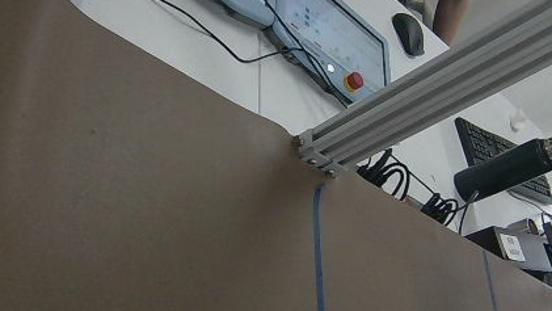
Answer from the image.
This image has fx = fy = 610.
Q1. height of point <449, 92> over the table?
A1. 189mm

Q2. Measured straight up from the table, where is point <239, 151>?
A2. 0mm

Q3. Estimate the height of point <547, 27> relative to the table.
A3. 298mm

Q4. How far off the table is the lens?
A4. 402mm

